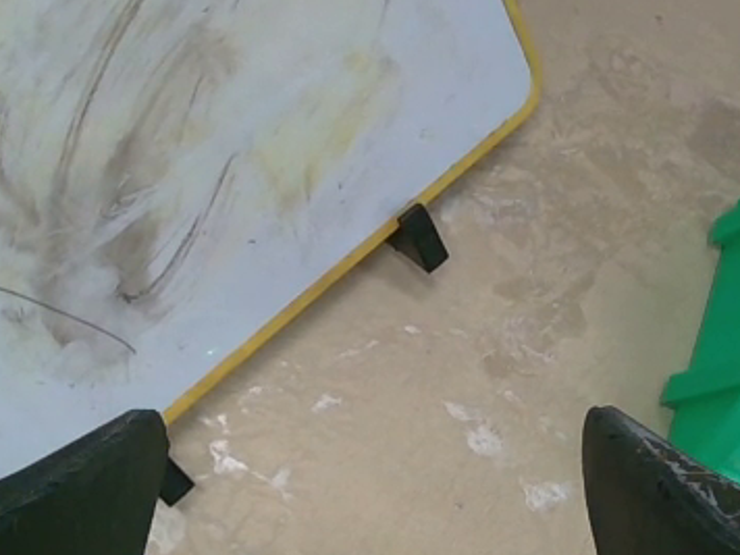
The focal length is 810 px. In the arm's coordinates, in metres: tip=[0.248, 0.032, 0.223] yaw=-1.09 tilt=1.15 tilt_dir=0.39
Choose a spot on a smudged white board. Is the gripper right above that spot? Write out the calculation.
Smudged white board: pixel (102, 55)
Spot straight below the gripper: (295, 494)
Gap right in the picture ≈ -0.078 m
Gap up in the picture ≈ 0.140 m
Picture right, in the arm's axes = (cos(yaw), sin(yaw)) = (cos(-1.09), sin(-1.09)) = (0.462, -0.887)
Picture up, in the arm's axes = (-sin(yaw), cos(yaw)) = (0.887, 0.462)
Move = gap right * picture right + gap up * picture up = -0.078 * (0.462, -0.887) + 0.140 * (0.887, 0.462) = (0.088, 0.134) m
New position = tip + move = (0.248, 0.032) + (0.088, 0.134) = (0.336, 0.166) m
Length of the move = sqrt(0.088^2 + 0.134^2) = 0.160 m
Lined up (within 0.02 m)? 0.160 >= 0.02, so no
